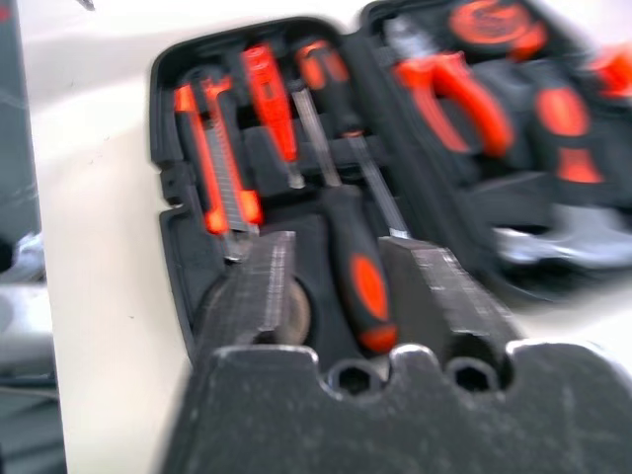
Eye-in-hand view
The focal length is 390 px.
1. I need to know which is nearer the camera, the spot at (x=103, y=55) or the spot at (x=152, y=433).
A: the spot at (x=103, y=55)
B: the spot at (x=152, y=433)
B
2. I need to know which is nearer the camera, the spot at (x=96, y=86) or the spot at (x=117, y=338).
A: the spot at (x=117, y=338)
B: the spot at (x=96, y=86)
A
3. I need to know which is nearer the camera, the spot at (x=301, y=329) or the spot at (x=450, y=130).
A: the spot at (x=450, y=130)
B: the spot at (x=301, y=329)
B
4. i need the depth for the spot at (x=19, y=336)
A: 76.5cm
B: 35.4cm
B
